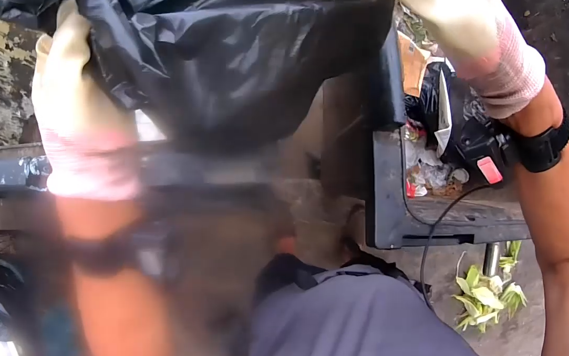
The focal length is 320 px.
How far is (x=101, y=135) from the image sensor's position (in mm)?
180

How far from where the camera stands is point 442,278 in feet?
4.480

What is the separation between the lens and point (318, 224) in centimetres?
134.3

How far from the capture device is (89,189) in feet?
0.582

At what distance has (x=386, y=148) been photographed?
452 millimetres

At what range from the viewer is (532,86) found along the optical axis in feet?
0.524

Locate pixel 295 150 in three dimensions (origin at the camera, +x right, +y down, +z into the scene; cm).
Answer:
(4.9, -11.8, 138.5)

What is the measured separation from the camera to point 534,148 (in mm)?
193

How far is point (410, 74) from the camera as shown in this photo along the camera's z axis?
40.93 inches

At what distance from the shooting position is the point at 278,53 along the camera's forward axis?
19.9 centimetres

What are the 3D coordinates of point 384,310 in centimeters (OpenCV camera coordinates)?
(11.8, 15.0, 33.6)

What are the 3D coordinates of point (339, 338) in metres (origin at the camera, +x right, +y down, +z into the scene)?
(0.061, 0.166, 0.305)
